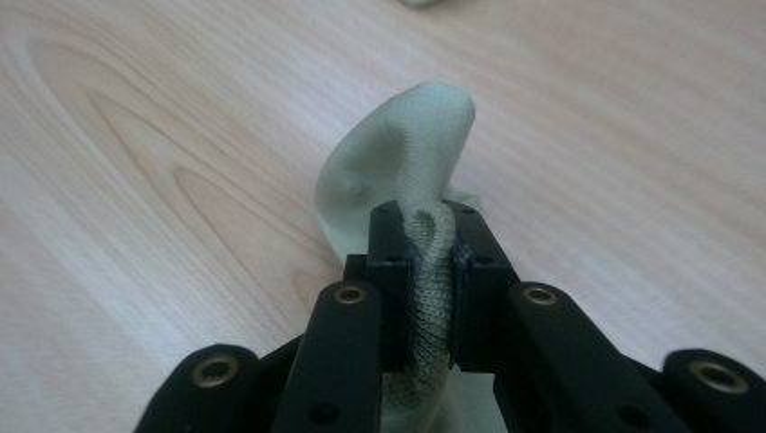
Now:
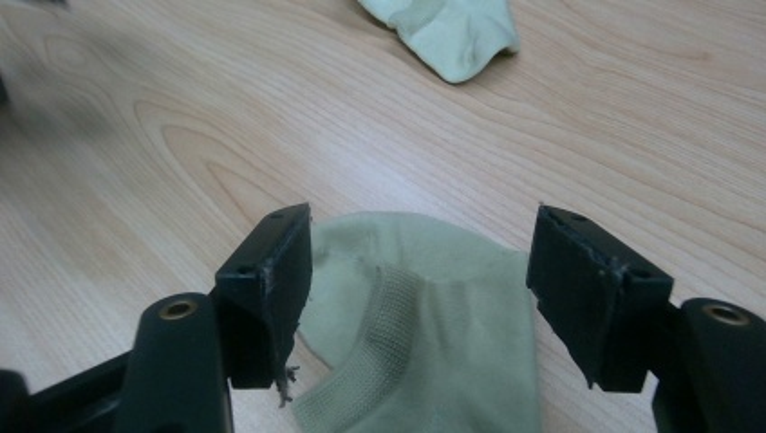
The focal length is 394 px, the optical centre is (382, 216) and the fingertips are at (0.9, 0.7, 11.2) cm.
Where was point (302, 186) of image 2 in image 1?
[215, 131]
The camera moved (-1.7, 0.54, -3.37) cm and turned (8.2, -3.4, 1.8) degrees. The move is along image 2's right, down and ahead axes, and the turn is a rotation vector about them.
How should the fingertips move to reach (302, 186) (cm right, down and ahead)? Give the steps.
Same point in image 1: (215, 131)
Lens distortion: small
With the camera's turn undone = (215, 131) rotated by (-8.2, 3.4, -1.8) degrees = (243, 195)
Disparity in x = 243 - 302 = -59 px
Pixels from centre = 243 - 382 = -139 px
Depth = (focal length * move right - pixels from centre * move ahead) / disparity = (394 * (-1.7) - (-139) * (-3.37)) / (-59) = (-669.8 - 468.43) / (-59) = -1138.23 / (-59) = 19.3 cm
Right of the camera = (x - centre x) * depth / focal length = (302 - 382) * 19.3 / 394 = -3.9 cm
Down from the camera = (y - centre y) * depth / focal length = (186 - 216) * 19.3 / 394 = -1.5 cm
Offset = (right, down, depth) - fingertips = (-3.9, -1.5, 19.3) - (0.9, 0.7, 11.2) = (-4.8, -2.2, 8.1) cm
Between the fingers? no
